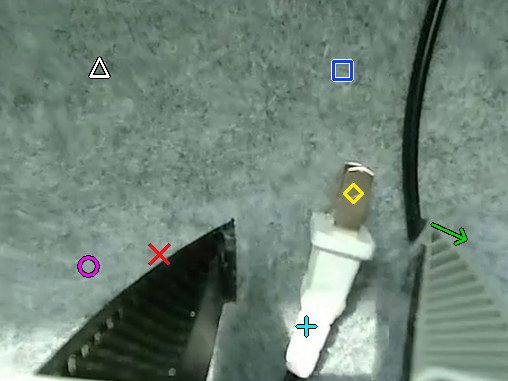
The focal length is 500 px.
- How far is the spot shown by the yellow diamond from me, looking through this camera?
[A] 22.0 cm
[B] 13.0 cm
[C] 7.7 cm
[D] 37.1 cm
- [B]
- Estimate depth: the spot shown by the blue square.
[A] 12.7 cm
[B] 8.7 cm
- [A]
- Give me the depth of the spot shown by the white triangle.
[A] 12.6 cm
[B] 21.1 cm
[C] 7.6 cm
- [A]
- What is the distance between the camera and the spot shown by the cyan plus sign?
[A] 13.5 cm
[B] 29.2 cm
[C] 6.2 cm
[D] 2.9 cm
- [A]
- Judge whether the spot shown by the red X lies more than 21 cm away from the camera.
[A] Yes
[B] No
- [B]
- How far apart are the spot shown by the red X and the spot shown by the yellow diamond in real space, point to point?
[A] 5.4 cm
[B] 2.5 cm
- [A]
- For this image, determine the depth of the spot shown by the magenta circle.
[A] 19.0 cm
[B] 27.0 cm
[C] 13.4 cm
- [C]
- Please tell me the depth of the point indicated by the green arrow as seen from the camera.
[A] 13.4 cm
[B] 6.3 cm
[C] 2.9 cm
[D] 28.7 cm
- [A]
